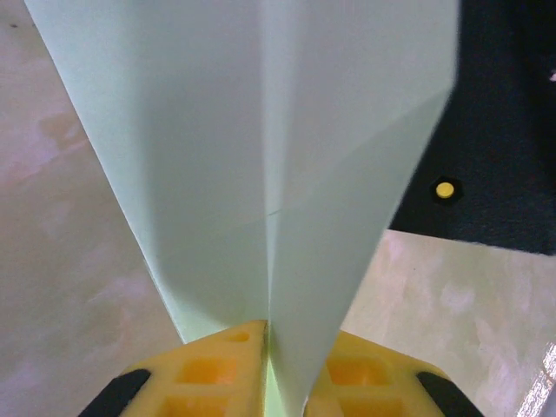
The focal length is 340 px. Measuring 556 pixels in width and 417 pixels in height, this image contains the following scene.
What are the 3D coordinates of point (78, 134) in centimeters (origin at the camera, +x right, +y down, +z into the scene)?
(-4.9, -1.8, 8.3)

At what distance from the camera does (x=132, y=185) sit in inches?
3.49

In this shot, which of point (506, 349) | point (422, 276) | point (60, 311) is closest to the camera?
point (60, 311)

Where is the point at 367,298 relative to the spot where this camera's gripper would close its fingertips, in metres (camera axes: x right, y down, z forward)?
(0.034, 0.005, 0.036)

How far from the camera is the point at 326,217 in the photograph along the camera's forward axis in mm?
76

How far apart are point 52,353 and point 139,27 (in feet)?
0.275

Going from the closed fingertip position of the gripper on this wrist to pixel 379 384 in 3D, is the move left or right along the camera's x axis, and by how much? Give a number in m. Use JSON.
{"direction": "right", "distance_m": 0.018}

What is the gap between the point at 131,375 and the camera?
0.206 ft

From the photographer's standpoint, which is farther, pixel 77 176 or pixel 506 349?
pixel 506 349

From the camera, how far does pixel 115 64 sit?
0.086m

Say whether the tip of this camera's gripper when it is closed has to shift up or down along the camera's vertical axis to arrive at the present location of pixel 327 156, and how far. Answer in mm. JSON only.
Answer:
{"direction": "up", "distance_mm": 42}

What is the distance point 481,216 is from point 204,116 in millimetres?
74

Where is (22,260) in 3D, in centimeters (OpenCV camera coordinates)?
(-5.9, 1.2, 7.7)

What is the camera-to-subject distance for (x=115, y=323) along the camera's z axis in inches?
3.43

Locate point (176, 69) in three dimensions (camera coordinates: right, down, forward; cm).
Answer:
(-2.8, -3.8, 9.3)

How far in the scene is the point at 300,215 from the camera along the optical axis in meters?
0.089

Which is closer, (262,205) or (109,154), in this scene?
(109,154)

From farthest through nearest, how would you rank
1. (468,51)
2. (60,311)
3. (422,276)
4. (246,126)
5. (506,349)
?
(506,349), (422,276), (246,126), (60,311), (468,51)

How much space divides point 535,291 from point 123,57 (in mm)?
238

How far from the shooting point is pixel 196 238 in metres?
0.096

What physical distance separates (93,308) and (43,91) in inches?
2.11

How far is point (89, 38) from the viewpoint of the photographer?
0.273 feet

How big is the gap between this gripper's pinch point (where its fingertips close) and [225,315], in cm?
1.7

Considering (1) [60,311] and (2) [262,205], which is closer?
(1) [60,311]

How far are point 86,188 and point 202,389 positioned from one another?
5.6cm

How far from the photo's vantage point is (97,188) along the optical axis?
85 millimetres

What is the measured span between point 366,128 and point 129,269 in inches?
2.68
